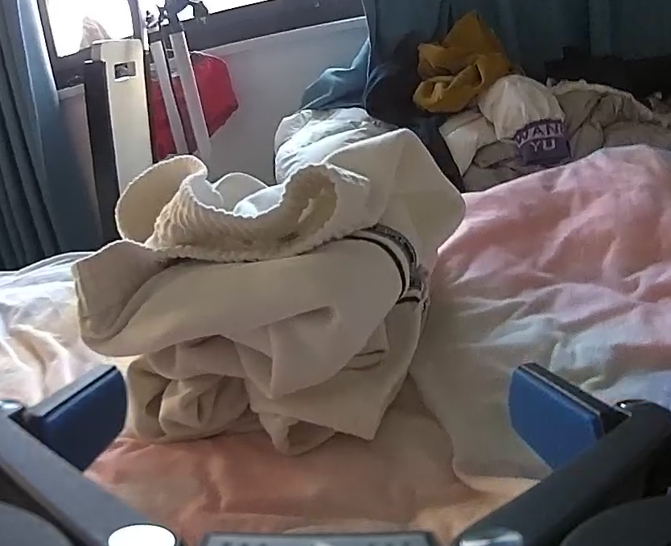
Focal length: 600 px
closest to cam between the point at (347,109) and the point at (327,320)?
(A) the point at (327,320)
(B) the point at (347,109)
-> A
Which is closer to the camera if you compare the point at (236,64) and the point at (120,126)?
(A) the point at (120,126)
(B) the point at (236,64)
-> A
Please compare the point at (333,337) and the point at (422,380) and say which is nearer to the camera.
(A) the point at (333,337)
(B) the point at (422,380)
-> A
